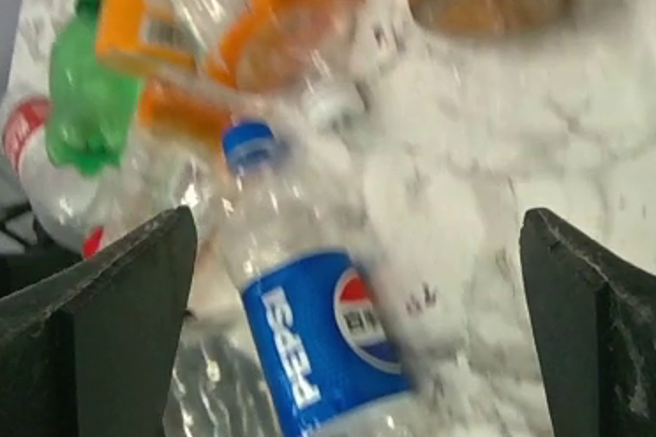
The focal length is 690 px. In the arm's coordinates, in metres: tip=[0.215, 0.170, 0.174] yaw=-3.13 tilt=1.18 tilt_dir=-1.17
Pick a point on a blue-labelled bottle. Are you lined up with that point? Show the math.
Blue-labelled bottle: at (293, 240)
Spot straight below the gripper: (648, 226)
Offset right in the picture ≈ -0.208 m
Offset up in the picture ≈ -0.004 m
Picture right, in the arm's axes = (cos(yaw), sin(yaw)) = (cos(-3.13), sin(-3.13)) = (-1.000, -0.012)
Picture up, in the arm's axes = (-sin(yaw), cos(yaw)) = (0.012, -1.000)
Move = offset right × picture right + offset up × picture up = -0.208 × (-1.000, -0.012) + (-0.004) × (0.012, -1.000) = (0.208, 0.006) m
Goal = tip + move = (0.215, 0.170) + (0.208, 0.006) = (0.423, 0.176) m
Length of the move = √(0.208² + 0.006²) = 0.208 m
Lined up (within 0.02 m)? 0.208 ≥ 0.02, so no
